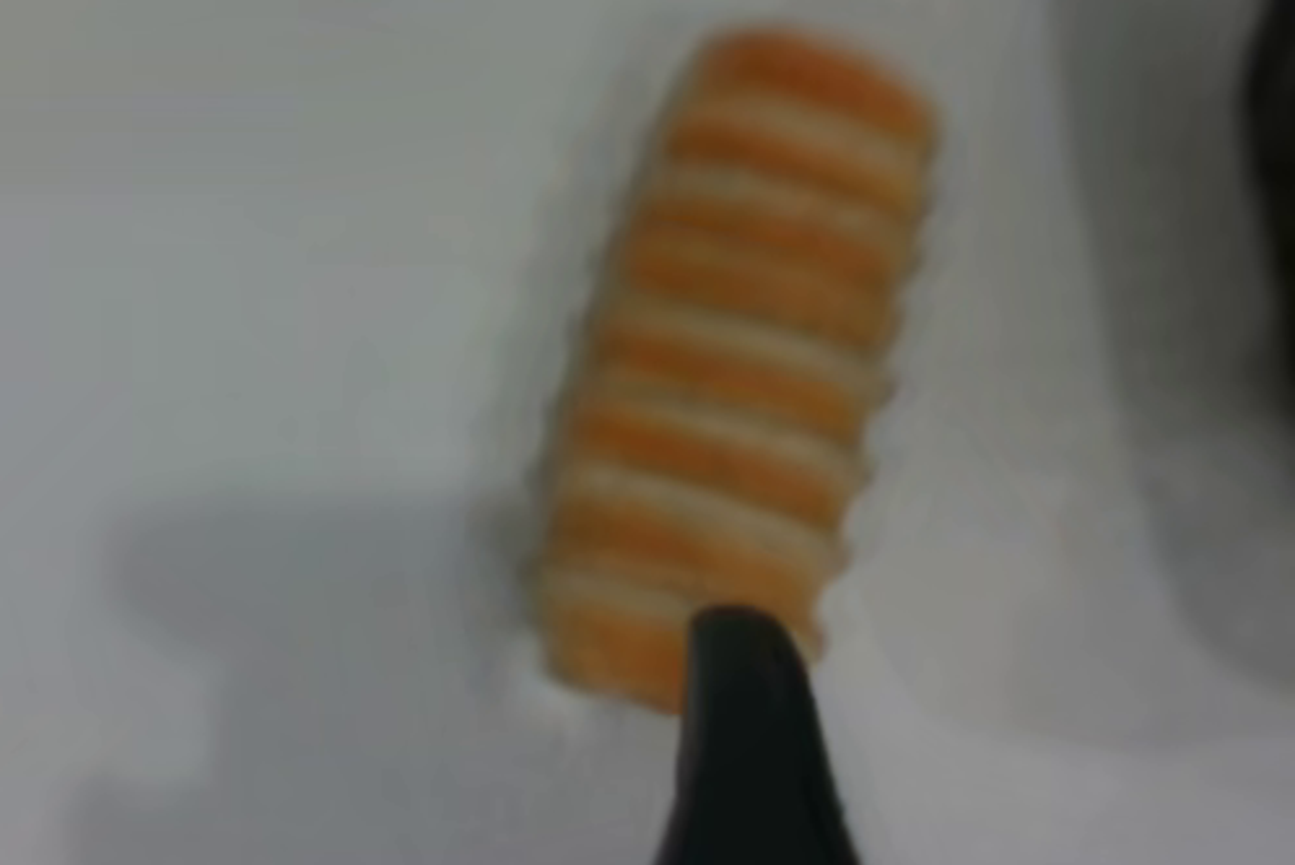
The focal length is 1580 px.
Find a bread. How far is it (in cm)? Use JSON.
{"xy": [709, 471], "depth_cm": 31.7}
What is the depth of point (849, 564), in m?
0.354
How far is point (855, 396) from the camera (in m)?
0.327
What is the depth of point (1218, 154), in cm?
38.4
